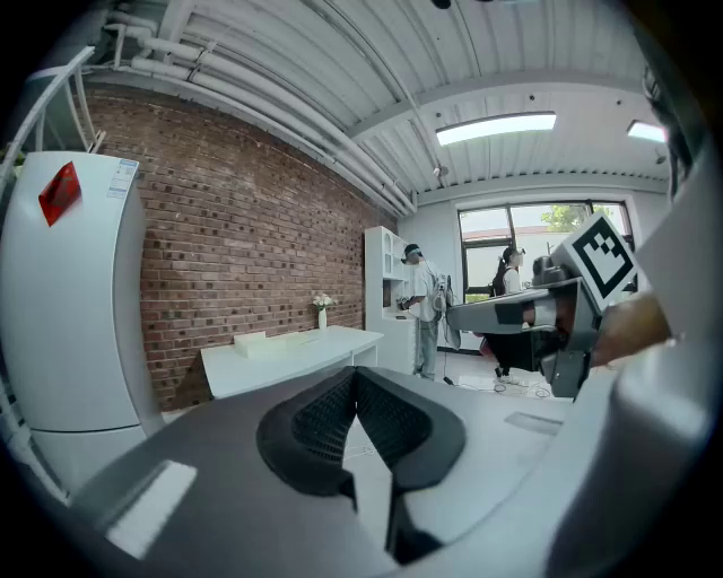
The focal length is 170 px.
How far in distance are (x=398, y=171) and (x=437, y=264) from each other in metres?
1.699

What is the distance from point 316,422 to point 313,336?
4.380ft

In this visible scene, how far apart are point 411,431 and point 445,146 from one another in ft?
9.149

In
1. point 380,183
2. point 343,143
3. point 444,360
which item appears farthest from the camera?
point 444,360

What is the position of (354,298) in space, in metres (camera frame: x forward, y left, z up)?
(2.133, 0.062, -0.139)

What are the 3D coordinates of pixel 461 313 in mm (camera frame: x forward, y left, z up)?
(151, -100, -25)

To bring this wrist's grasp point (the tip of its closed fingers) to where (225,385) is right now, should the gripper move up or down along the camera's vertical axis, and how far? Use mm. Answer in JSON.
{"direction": "down", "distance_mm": 341}

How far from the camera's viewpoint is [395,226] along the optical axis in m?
3.245

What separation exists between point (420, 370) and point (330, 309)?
144.7 centimetres

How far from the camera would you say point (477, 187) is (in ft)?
7.730

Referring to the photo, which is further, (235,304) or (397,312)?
(397,312)

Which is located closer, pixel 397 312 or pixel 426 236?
pixel 397 312

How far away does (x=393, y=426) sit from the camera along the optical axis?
72 mm

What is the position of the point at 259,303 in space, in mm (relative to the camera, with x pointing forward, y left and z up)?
(1181, 754, -118)

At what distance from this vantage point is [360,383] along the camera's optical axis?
9.8cm

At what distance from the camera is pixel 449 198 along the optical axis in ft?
8.633

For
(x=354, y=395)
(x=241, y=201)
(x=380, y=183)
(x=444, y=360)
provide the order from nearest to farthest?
(x=354, y=395) → (x=241, y=201) → (x=380, y=183) → (x=444, y=360)

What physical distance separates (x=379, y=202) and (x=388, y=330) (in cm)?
205.9

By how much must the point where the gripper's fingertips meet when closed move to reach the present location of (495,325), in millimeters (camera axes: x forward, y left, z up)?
(21, -117, 18)

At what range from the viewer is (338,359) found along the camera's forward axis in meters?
0.965

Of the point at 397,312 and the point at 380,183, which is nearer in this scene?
the point at 380,183

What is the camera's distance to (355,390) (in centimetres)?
10.0

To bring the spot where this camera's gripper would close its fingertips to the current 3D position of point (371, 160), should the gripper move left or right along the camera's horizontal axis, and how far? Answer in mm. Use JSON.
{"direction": "right", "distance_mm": 125}

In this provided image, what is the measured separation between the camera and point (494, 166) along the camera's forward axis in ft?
6.345

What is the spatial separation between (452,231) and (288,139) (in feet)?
9.124

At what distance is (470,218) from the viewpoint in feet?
8.995

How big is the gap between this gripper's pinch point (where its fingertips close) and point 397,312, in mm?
2504
